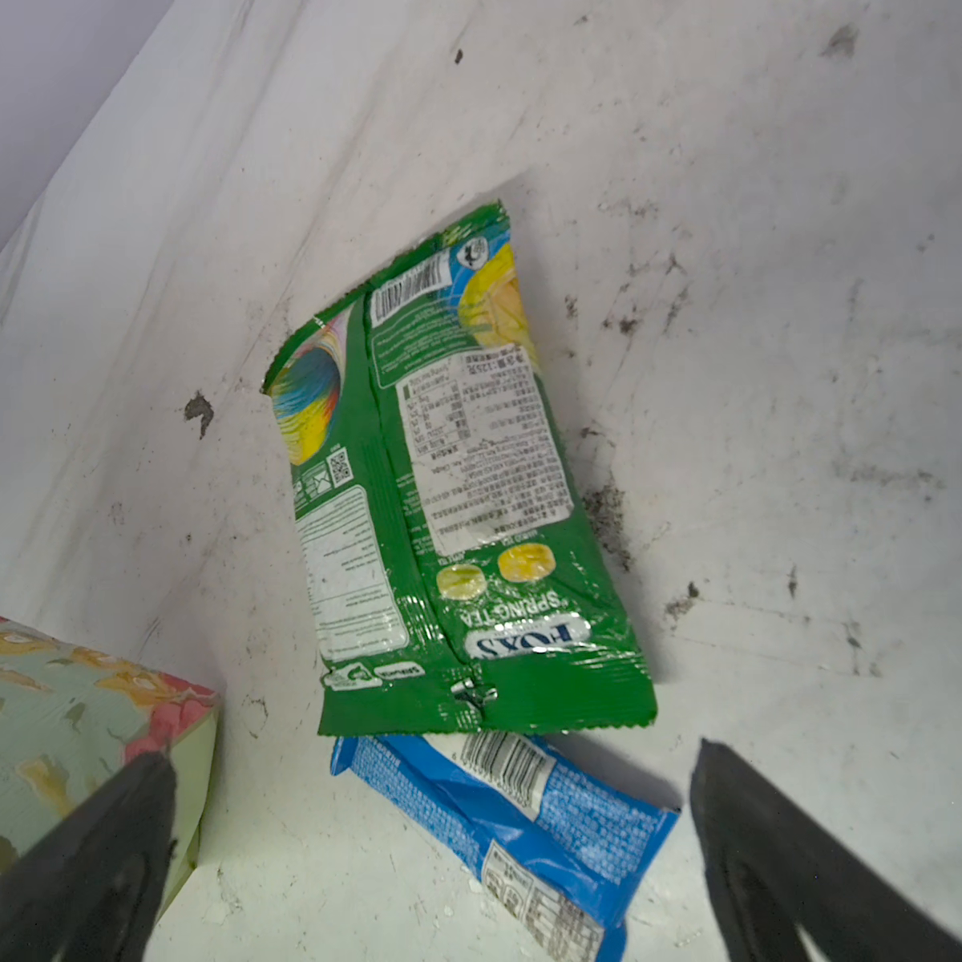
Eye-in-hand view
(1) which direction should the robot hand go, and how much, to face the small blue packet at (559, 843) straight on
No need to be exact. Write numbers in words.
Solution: forty-four millimetres right and ninety millimetres down
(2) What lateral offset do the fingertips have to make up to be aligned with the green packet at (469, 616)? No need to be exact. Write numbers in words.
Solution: seventeen millimetres right
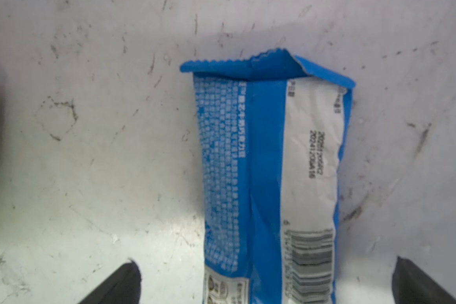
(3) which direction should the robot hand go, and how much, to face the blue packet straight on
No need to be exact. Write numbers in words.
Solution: five millimetres right and fifty-one millimetres up
